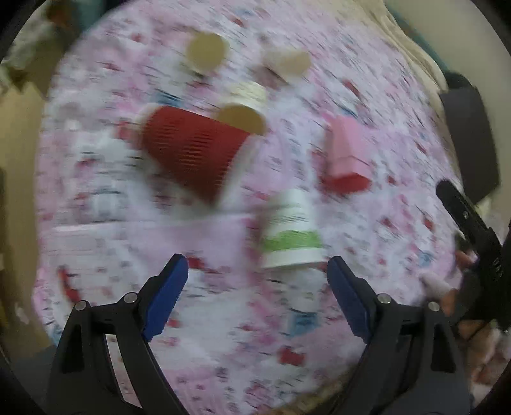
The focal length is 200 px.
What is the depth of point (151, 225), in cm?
20.0
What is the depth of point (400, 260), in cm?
29.2
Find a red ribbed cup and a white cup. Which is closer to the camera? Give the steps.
Red ribbed cup: pixel (197, 147), depth ≈ 16.4 cm
White cup: pixel (290, 237), depth ≈ 18.7 cm
Compare the depths: 16.4 < 18.7
Closer: red ribbed cup
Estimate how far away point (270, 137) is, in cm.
27.2
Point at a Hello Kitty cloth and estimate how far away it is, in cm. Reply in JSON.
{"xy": [235, 348], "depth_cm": 18.5}
